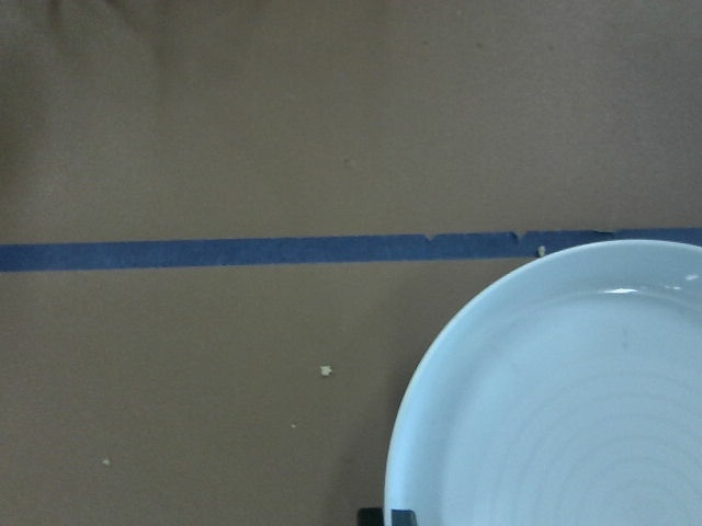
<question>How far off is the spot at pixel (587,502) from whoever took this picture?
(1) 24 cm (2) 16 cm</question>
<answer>2</answer>
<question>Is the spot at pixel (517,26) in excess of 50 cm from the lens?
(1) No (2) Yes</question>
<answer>1</answer>
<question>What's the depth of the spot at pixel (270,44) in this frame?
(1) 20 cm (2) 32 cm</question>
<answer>1</answer>
